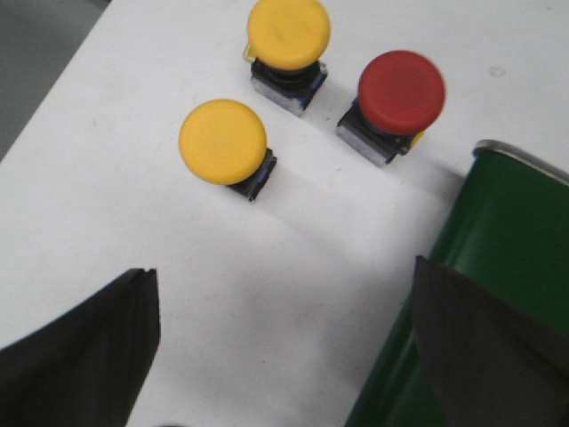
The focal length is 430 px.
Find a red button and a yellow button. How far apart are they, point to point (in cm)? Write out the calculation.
Red button: at (402, 84), depth: about 19.1 cm
Yellow button: at (222, 133), depth: about 18.9 cm
Difference in the image plane: about 8.1 cm
Depth difference = 19.1 - 18.9 = 0.2 cm
Distance = sqrt(difference in the image plane^2 + depth difference^2) = sqrt(8.1^2 + 0.2^2) = 8.1 cm
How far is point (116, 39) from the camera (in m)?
0.28
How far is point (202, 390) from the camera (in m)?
0.25
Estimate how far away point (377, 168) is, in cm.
26.2
